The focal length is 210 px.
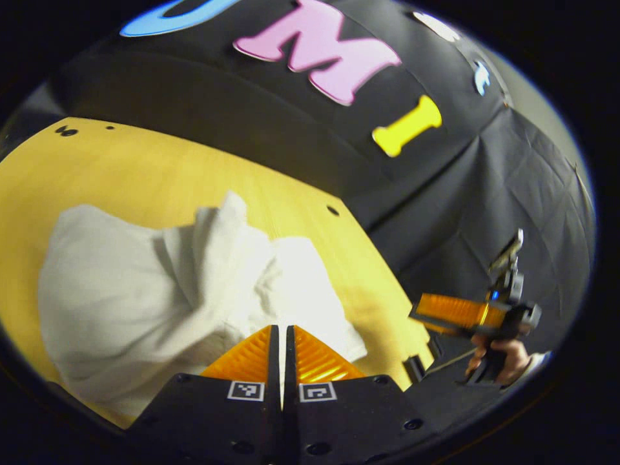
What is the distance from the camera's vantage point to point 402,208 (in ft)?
2.800

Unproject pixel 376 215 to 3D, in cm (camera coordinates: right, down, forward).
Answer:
(32.3, -9.3, 95.8)

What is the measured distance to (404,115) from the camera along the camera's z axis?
491 millimetres

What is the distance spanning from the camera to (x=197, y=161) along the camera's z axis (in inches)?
16.30

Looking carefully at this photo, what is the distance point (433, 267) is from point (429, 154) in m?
0.571

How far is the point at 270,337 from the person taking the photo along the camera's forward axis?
4.36 inches

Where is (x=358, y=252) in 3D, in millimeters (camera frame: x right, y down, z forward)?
(140, 66, 585)

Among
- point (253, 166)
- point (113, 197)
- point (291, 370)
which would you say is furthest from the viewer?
point (253, 166)

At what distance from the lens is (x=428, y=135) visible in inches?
22.14

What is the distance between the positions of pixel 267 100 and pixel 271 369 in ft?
1.754

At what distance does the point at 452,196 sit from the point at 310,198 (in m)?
0.598

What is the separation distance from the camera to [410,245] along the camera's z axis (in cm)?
88.4

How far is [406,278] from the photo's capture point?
920mm

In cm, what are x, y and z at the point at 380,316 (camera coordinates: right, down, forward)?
(16.2, 20.9, 40.6)

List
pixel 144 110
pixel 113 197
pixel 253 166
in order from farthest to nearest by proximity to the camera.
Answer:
pixel 253 166, pixel 144 110, pixel 113 197

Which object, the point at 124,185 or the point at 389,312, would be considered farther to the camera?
the point at 389,312

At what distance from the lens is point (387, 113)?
1.585ft

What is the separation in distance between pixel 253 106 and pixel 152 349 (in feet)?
1.751

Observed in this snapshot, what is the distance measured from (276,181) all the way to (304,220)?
170 millimetres

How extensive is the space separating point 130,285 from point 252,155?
0.529 meters

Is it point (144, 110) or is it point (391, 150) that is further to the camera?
point (391, 150)

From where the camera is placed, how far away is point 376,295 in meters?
0.466

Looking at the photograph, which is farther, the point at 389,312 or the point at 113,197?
the point at 389,312
